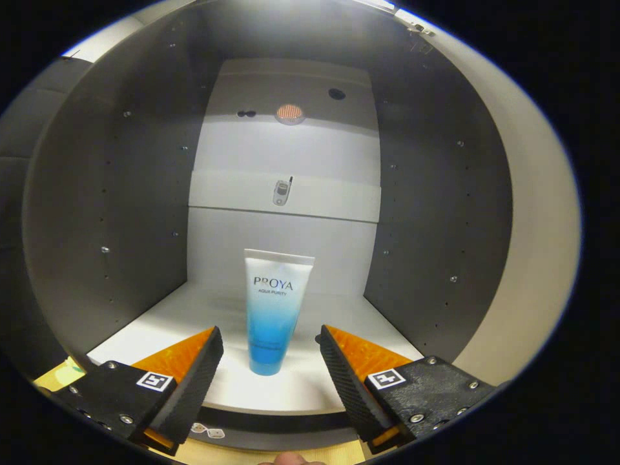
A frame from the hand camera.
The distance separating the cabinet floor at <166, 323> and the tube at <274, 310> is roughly 17.0 cm.
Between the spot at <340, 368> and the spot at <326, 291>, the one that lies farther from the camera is the spot at <326, 291>.
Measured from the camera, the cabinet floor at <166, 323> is 19.2 cm away.
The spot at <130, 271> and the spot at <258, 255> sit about 17.6 cm from each other.
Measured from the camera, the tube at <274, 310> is 13.5 cm away.
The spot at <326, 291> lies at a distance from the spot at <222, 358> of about 24.2 cm.
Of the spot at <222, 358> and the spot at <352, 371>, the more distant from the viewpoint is the spot at <222, 358>.
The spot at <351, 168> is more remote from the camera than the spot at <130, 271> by 19.3 cm.
